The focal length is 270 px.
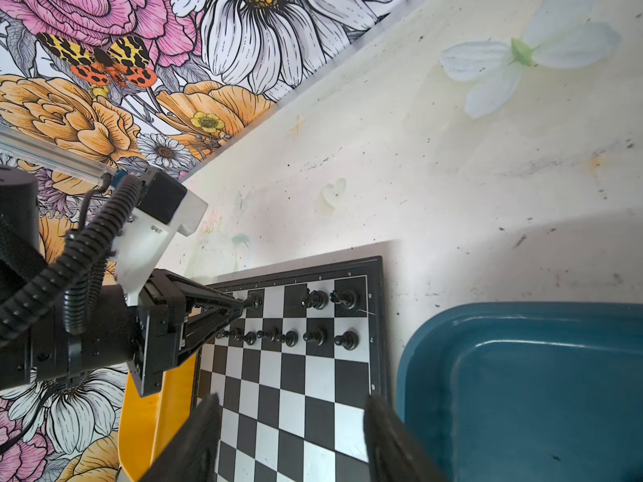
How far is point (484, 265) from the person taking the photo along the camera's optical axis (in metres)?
0.22

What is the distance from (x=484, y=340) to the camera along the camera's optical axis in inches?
7.96

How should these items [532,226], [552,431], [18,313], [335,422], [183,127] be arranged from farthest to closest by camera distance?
[183,127], [335,422], [532,226], [552,431], [18,313]

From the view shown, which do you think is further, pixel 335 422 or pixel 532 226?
pixel 335 422

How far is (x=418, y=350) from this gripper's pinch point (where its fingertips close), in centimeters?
10.8

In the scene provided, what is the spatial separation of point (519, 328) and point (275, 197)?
312 millimetres

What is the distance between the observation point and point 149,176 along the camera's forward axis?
18.5cm

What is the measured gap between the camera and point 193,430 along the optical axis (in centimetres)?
6.6

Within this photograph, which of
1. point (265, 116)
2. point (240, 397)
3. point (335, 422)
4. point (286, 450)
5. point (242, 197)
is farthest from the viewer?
point (265, 116)

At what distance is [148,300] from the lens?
0.573 ft

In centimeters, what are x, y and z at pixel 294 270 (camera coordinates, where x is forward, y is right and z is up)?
(31.4, -3.4, -3.4)

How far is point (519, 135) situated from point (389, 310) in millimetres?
164

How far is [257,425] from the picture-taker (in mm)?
292

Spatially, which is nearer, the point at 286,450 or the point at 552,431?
the point at 552,431

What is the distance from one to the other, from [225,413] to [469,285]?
315 mm

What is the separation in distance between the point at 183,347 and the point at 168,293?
0.06 metres

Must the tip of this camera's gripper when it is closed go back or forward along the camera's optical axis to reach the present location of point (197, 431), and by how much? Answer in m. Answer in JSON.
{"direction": "back", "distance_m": 0.024}

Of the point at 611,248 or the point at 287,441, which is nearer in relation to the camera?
the point at 611,248

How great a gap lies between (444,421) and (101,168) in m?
0.85

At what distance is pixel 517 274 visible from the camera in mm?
208

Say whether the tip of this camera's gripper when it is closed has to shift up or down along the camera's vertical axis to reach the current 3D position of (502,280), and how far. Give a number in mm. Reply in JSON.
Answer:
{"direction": "up", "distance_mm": 27}

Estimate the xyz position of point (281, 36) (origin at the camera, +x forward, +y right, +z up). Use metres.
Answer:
(0.383, -0.059, 0.264)

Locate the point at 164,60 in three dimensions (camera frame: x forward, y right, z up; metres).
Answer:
(0.402, -0.243, 0.259)

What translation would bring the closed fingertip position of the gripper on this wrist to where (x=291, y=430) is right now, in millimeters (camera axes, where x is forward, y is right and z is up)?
(172, -19, -125)

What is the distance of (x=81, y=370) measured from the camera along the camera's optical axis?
16.0 cm

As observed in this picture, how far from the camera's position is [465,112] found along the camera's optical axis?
10.24 inches

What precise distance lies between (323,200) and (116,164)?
63.8 centimetres
